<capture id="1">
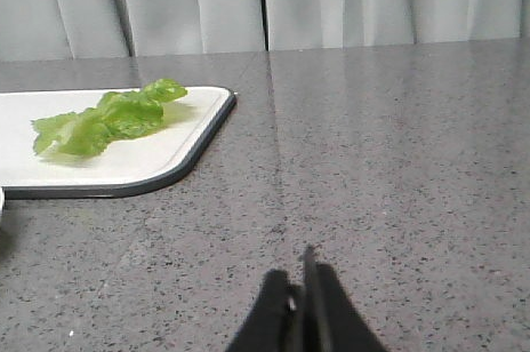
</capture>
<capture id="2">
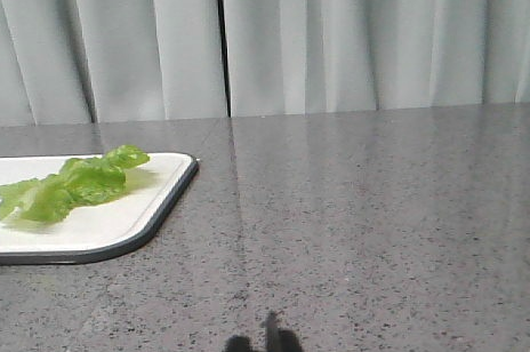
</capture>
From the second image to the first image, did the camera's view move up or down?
down
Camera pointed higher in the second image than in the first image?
yes
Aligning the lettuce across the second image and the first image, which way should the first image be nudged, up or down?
down
